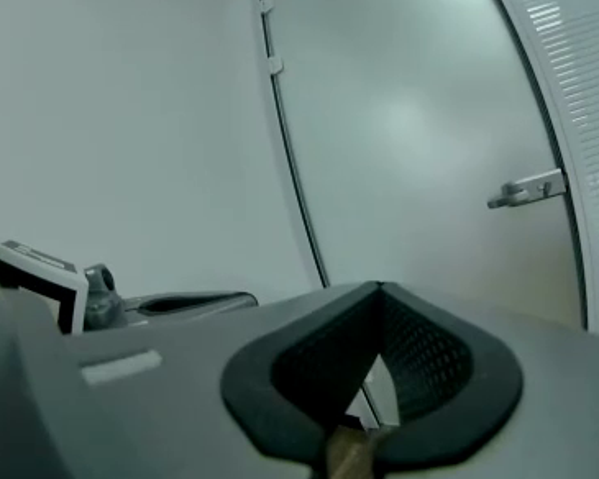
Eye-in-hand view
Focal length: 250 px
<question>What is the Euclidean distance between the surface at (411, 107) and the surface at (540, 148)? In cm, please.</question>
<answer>Estimated: 38.1 centimetres.</answer>
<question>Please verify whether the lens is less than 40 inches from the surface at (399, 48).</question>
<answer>Yes.</answer>
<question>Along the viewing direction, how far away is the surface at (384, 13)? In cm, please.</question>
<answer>Close to 52.4 centimetres.</answer>
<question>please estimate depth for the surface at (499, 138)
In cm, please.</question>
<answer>The depth is 45.2 centimetres.</answer>
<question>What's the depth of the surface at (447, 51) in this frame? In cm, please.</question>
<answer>The camera is 45.5 centimetres from the surface at (447, 51).</answer>
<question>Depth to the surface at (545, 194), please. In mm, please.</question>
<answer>About 407 millimetres from the camera.</answer>
